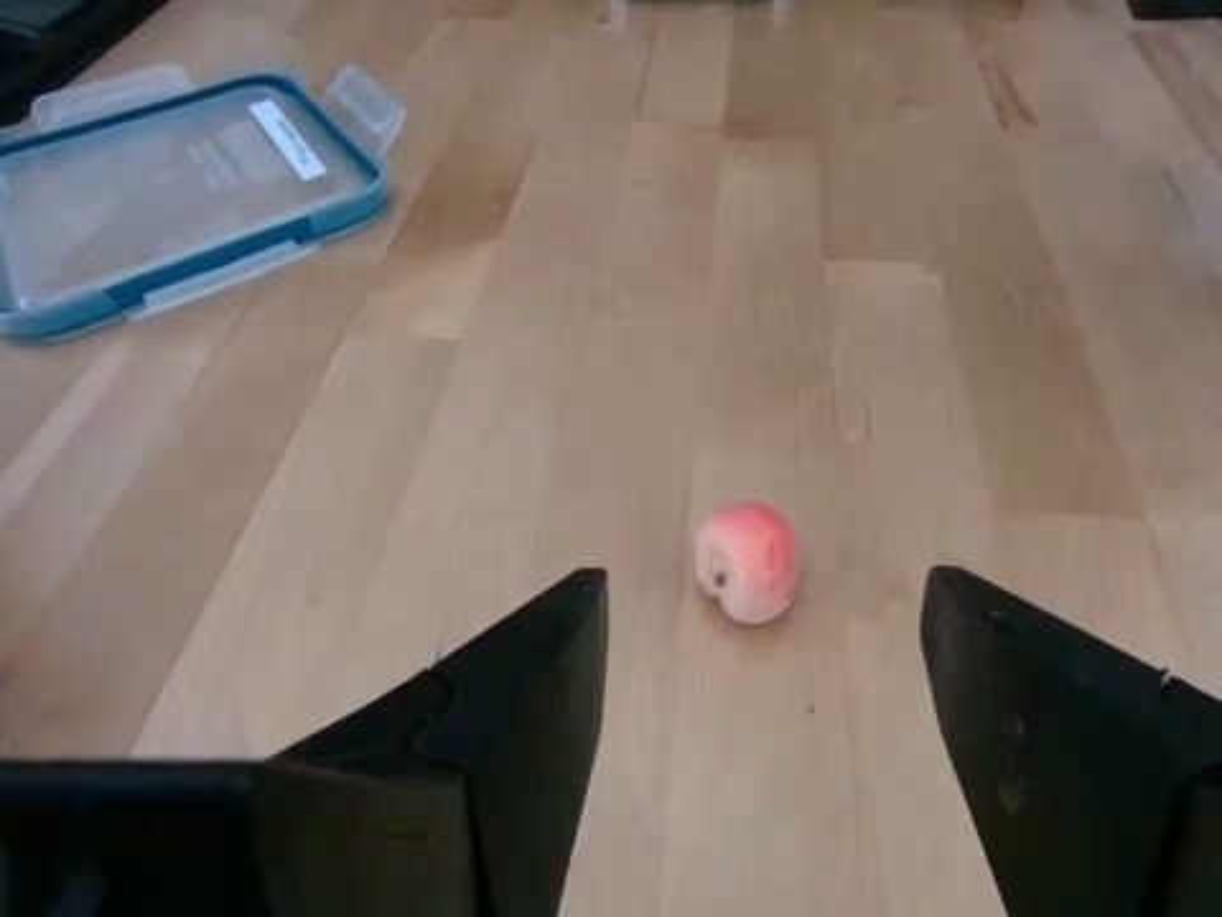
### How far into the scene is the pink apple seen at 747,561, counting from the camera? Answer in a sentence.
From where the picture was taken, the pink apple seen at 747,561 is about 22.0 cm away.

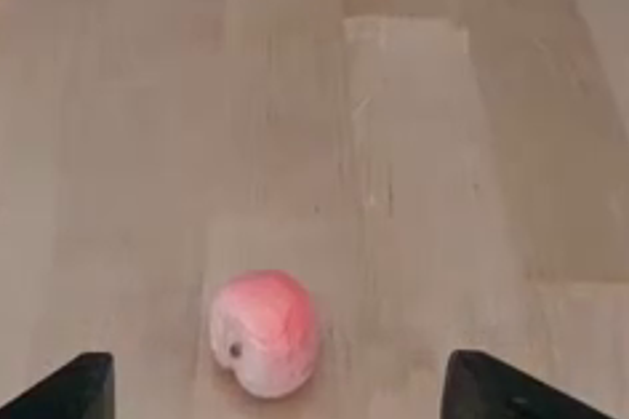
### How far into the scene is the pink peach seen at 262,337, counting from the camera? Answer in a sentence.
From where the picture was taken, the pink peach seen at 262,337 is about 21.9 cm away.

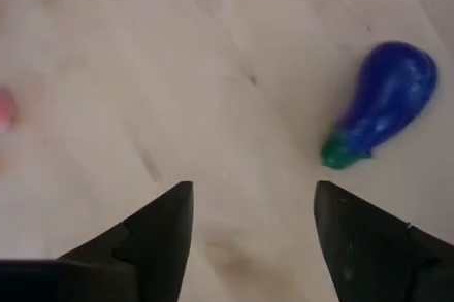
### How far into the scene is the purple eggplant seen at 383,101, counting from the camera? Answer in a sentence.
From where the picture was taken, the purple eggplant seen at 383,101 is about 15.5 cm away.

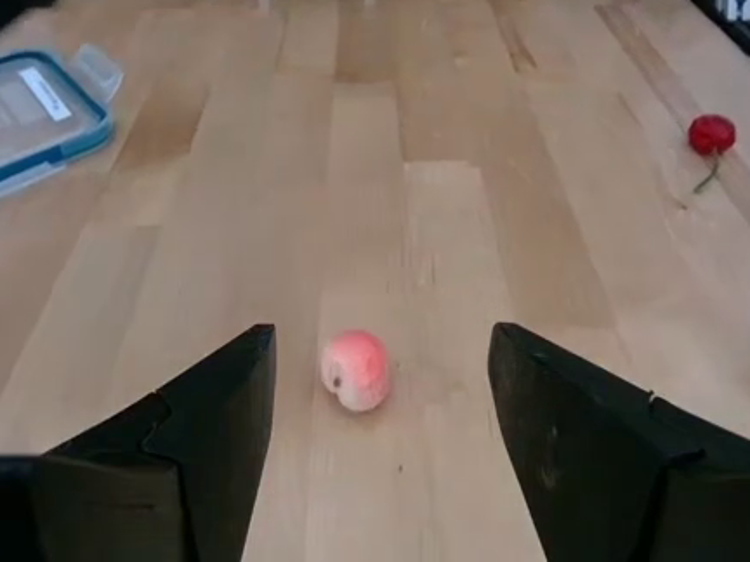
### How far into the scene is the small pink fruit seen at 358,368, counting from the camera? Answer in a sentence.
From where the picture was taken, the small pink fruit seen at 358,368 is about 22.6 cm away.

